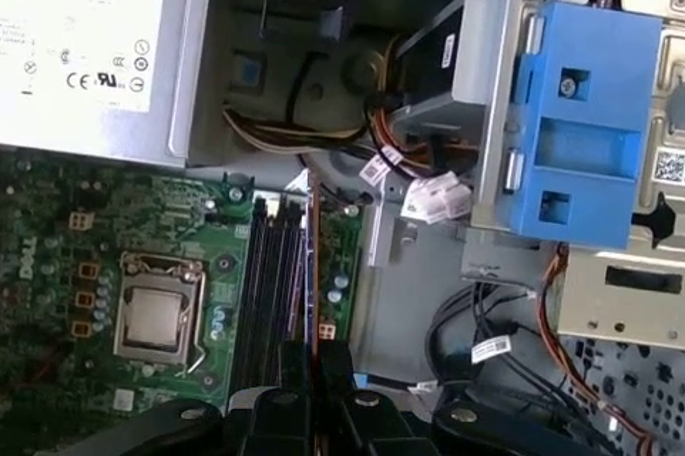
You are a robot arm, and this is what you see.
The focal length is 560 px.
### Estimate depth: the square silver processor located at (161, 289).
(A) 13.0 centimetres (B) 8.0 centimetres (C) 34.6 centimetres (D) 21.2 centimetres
C

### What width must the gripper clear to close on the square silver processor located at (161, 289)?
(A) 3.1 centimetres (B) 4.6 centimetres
B

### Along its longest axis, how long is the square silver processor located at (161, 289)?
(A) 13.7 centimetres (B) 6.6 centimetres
B

